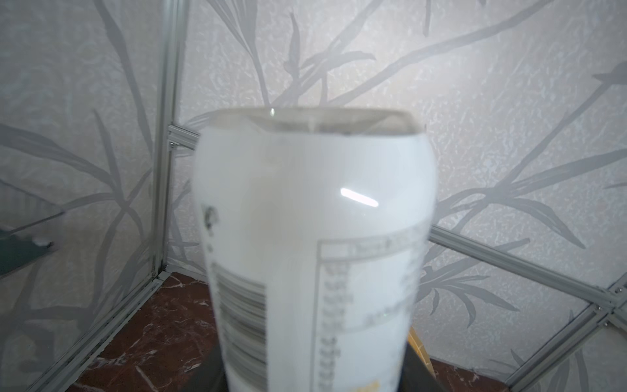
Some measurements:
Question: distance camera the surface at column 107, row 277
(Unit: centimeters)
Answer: Approx. 51.5 cm.

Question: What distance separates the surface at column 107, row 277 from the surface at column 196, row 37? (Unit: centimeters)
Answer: Approx. 54.6 cm.

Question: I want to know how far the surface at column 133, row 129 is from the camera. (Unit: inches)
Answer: Approx. 17.8 in.

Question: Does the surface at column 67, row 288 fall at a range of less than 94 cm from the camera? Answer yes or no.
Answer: Yes.

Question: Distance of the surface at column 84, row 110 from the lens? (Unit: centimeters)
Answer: Approx. 35.4 cm.

